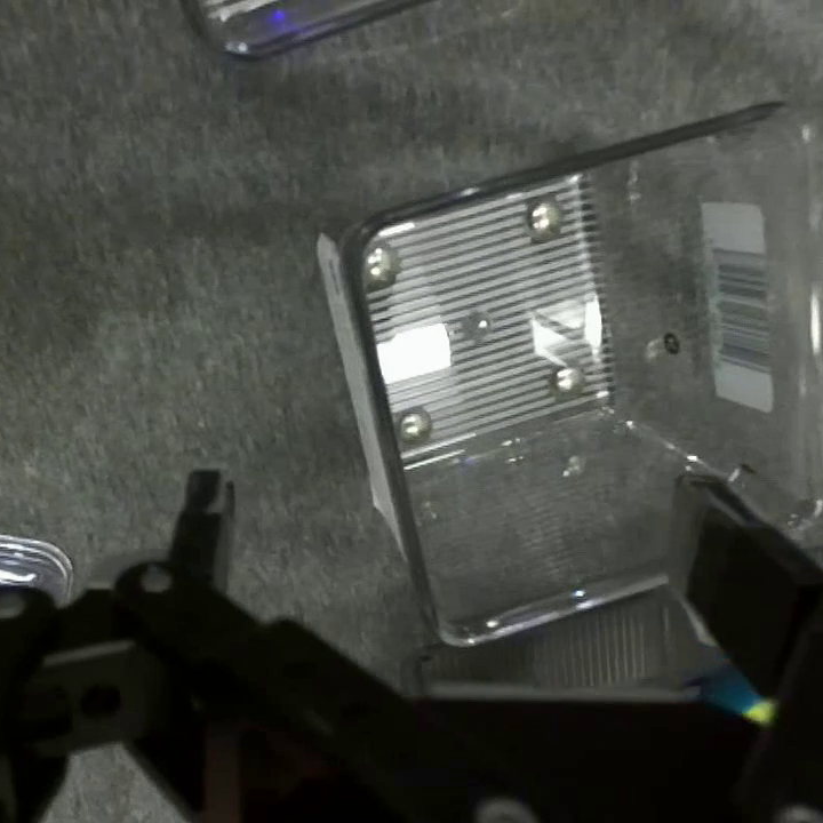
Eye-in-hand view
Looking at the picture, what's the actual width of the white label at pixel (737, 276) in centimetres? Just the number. 2.0
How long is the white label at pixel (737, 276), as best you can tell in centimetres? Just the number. 6.8
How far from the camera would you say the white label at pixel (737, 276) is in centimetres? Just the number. 26.7
